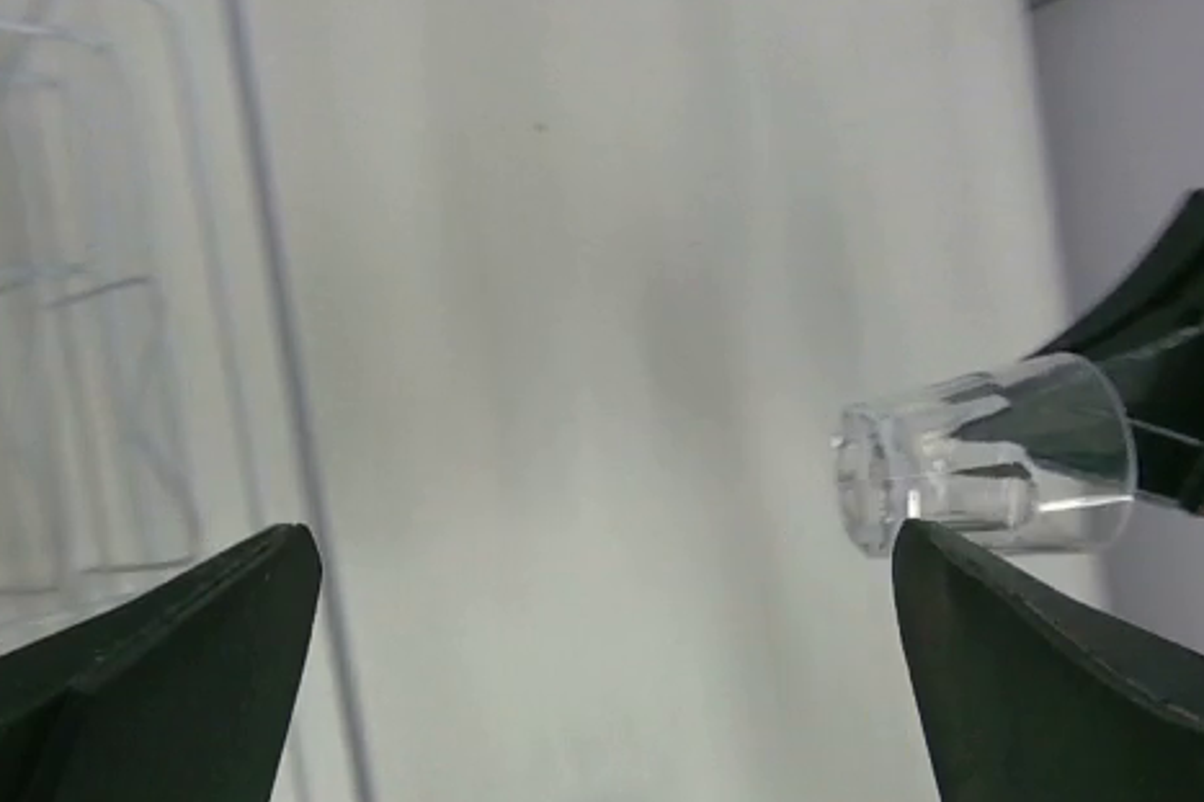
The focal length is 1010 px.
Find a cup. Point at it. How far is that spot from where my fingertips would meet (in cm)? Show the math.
Where the fingertips would meet: at (599, 549), depth ≈ 14.9 cm
Cup: at (1019, 455), depth ≈ 29.7 cm
Forward = object depth − fingertip depth = 29.7 − 14.9 = 14.8 cm
Right of the fingertips ≈ 12.5 cm
Down from the fingertips ≈ -0.9 cm
Distance = √(forward² + right² + down²) = √(14.8² + 12.5² + (-0.9)²) = 19.4 cm
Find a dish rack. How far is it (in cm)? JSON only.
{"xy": [32, 385], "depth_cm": 33.2}
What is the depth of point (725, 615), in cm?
54.0
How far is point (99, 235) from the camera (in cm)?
35.1
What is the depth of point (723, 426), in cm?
55.4
